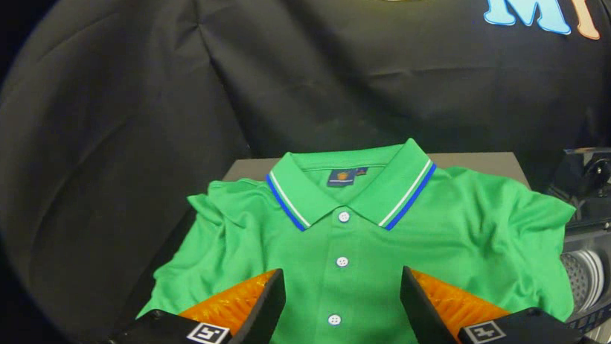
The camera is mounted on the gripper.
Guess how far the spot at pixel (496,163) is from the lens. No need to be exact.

~22 centimeters

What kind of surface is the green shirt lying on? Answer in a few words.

A flat, greyish surface

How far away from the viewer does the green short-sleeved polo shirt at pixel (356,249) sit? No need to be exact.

~19 centimeters

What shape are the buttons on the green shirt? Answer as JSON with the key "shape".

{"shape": "round"}

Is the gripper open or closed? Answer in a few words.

It is open

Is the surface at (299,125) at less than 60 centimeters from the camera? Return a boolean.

False

